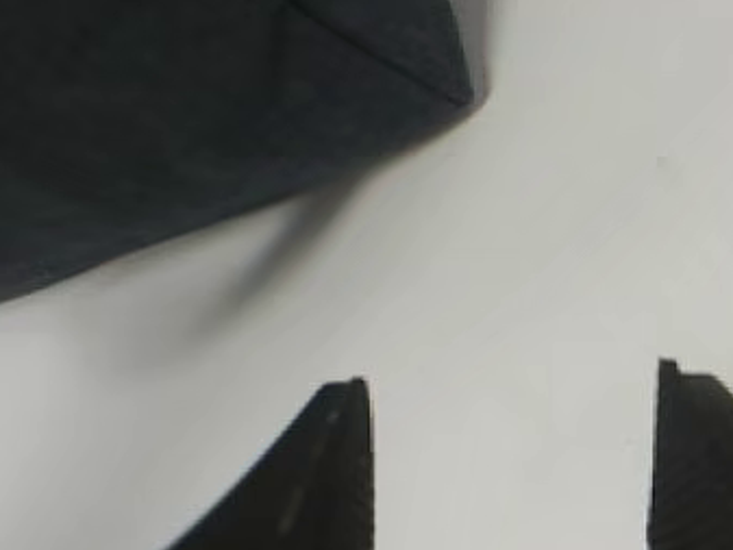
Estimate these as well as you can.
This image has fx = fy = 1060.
Input: In the end effector frame, what up/down move lines me up with the bag seen at (133, 1)? Round it. Tell me briefly.
Output: I'd say 2 centimeters up.
Input: Which way to the bag seen at (133, 1) from the tool tip, left or right? Tell me briefly.
Output: Left!
Input: What is the projected distance from the fingertips to the bag seen at (133, 1) along the approach direction? Round it. Tell me briefly.
Output: 12 centimeters or so.
